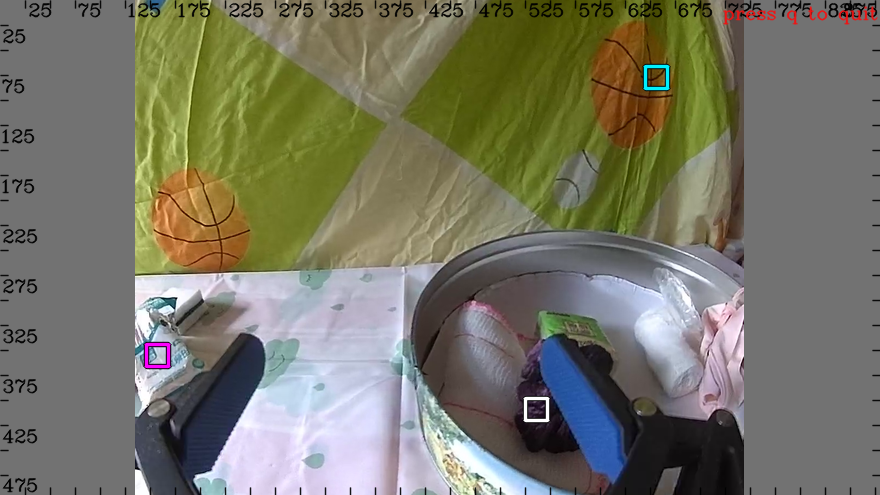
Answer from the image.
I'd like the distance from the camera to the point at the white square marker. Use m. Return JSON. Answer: {"estimate_m": 0.141}
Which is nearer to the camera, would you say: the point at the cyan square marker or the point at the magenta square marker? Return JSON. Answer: {"estimate": "point at the magenta square marker"}
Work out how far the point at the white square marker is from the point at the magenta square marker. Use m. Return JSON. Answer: {"estimate_m": 0.288}
